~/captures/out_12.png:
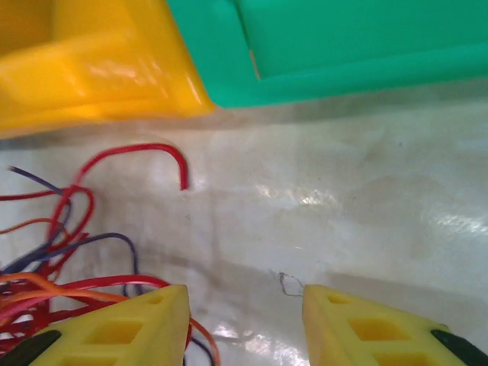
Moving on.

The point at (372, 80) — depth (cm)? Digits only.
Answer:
6.8
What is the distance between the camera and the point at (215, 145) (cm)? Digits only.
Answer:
12.0
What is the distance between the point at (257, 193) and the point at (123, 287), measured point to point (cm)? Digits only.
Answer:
7.7
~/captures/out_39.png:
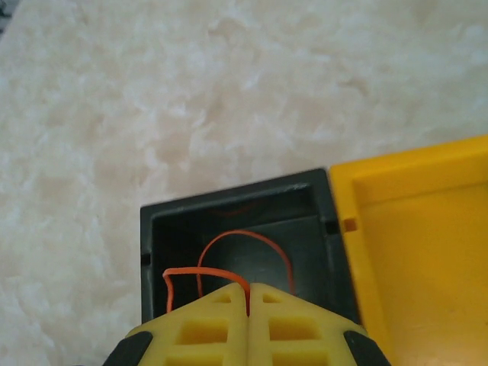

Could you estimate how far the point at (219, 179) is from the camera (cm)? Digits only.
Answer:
27.3
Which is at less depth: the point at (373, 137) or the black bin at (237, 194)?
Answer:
black bin at (237, 194)
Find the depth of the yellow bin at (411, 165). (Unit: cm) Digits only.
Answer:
15.8
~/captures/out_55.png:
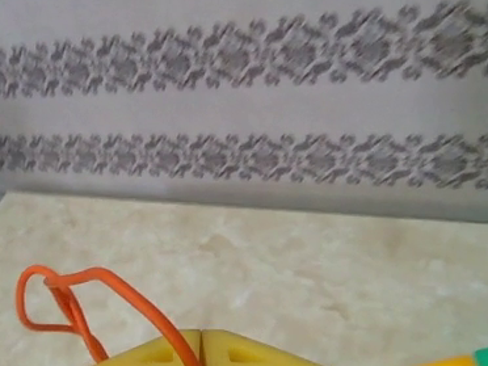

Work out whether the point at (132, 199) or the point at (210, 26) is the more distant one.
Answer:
point at (132, 199)
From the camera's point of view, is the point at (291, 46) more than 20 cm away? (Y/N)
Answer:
Y
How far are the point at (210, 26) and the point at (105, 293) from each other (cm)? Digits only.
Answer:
32.2
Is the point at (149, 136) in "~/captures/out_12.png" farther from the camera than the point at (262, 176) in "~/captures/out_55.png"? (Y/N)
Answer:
N
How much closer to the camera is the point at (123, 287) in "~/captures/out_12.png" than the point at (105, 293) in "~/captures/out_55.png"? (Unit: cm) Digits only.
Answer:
44.7
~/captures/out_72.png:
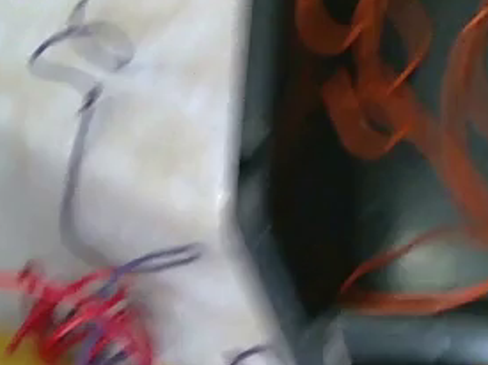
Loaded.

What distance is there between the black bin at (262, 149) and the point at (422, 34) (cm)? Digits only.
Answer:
9.5
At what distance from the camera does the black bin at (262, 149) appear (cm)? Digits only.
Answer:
17.0
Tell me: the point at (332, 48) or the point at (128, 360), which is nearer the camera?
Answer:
point at (332, 48)
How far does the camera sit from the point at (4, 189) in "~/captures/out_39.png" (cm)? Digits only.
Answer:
34.7
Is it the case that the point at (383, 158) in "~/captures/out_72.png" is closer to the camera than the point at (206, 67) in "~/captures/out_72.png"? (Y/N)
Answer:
Y
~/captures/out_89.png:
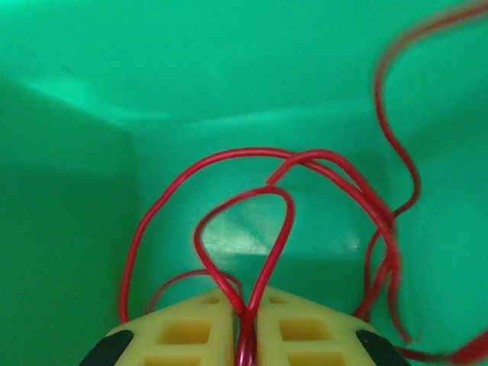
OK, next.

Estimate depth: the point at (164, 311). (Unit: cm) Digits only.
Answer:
7.2
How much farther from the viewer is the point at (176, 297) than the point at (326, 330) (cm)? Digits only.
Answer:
7.1
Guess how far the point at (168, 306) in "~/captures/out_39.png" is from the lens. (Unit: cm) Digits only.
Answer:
17.4
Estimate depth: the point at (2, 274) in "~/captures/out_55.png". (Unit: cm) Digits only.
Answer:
64.0
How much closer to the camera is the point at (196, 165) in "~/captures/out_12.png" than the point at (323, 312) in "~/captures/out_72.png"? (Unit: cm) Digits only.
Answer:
7.2
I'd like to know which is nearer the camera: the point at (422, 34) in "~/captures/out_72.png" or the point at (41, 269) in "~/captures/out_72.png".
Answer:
point at (422, 34) in "~/captures/out_72.png"
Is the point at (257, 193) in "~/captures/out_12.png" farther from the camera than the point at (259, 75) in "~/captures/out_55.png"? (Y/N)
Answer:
N
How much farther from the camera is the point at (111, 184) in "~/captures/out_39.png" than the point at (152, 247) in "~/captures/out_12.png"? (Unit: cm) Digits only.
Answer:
17.5
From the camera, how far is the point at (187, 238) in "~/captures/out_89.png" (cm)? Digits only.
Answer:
13.9
